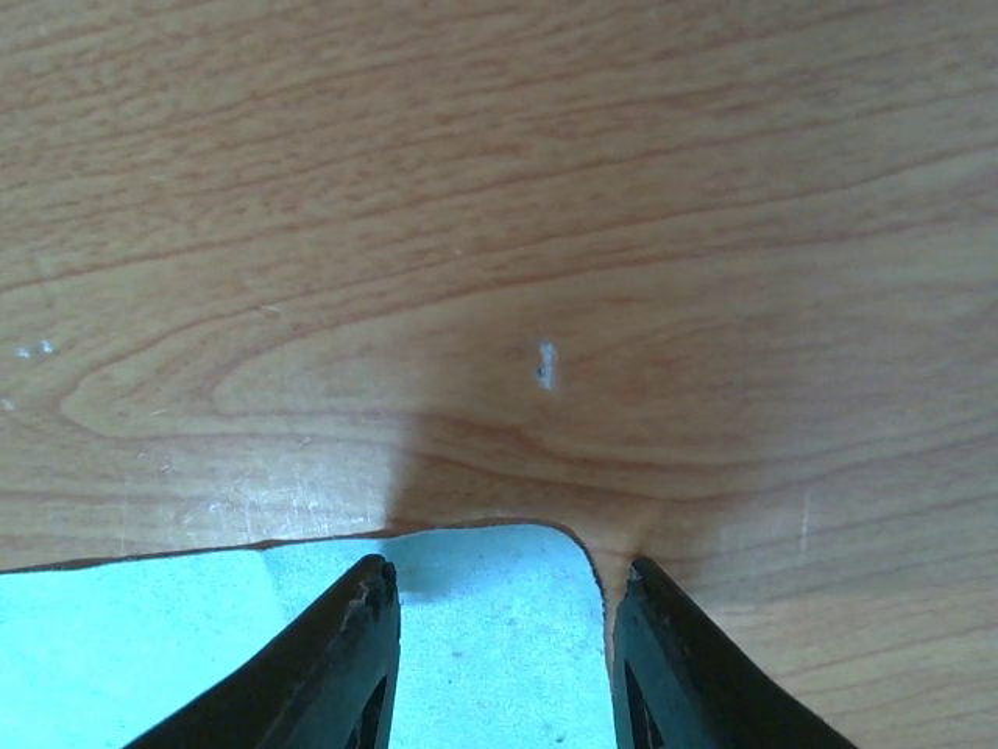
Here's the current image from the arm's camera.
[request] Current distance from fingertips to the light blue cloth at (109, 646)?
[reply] 7.9 centimetres
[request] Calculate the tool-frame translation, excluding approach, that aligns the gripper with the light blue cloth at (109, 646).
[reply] left: 7.4 centimetres, down: 2.5 centimetres
